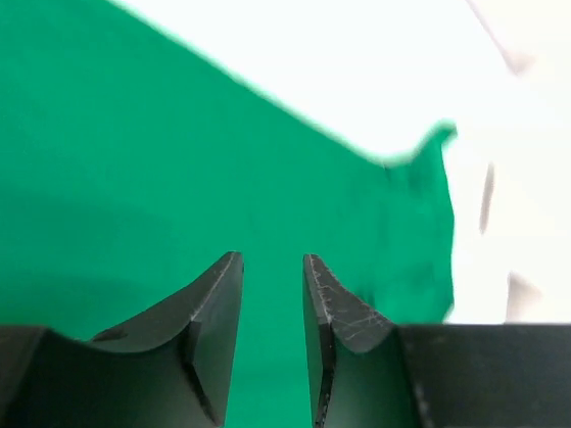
**What's the distance to point (255, 61) from the camera position?
1: 16.5 cm
2: 30.0 cm
3: 9.1 cm**
2

**What is the direct line distance between point (548, 41) and point (43, 113)?
1: 65.0 cm
2: 141.3 cm
3: 29.9 cm**
1

**Which is farther away in this picture, point (478, 196) or point (249, 194)?
1: point (249, 194)
2: point (478, 196)**
2

**Point (363, 246) is how far from the camera?
1: 63.7 cm
2: 155.0 cm
3: 99.3 cm
4: 40.8 cm**
4

